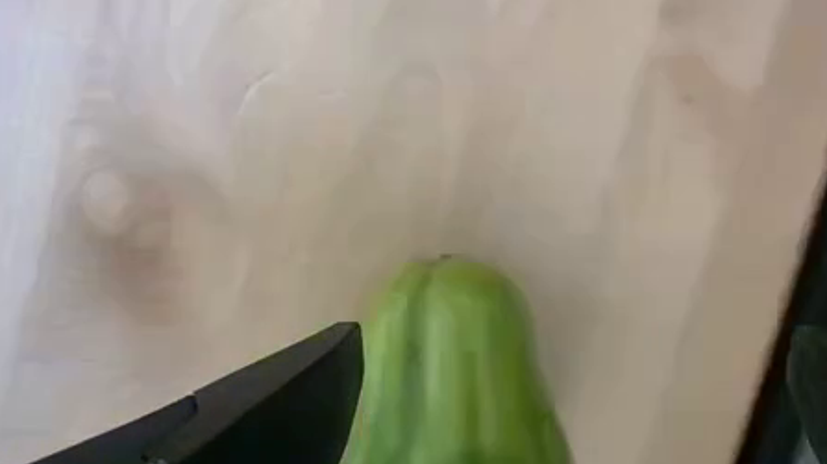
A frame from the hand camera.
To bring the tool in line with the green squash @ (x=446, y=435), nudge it left.
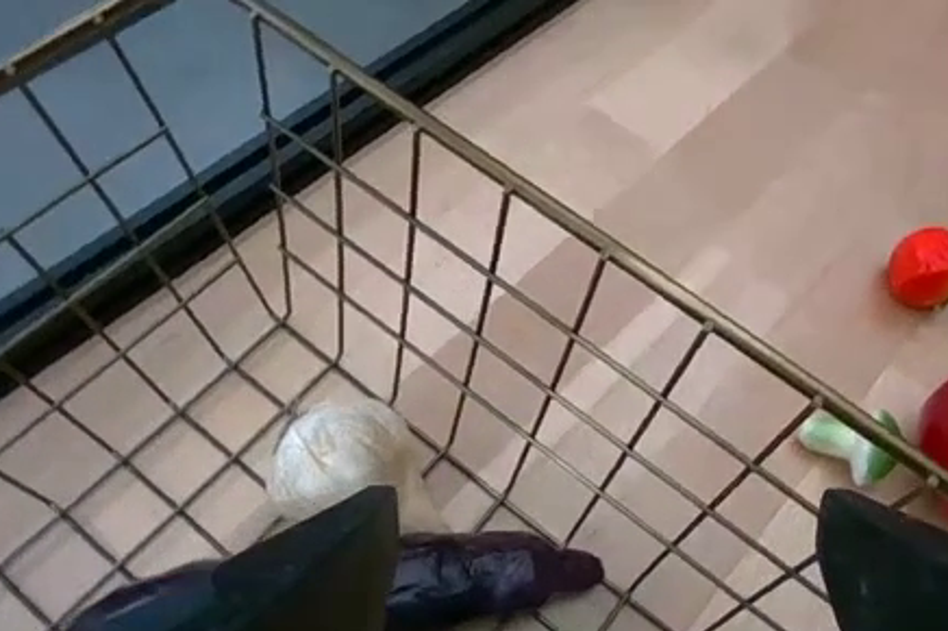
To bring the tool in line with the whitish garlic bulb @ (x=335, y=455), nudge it left.
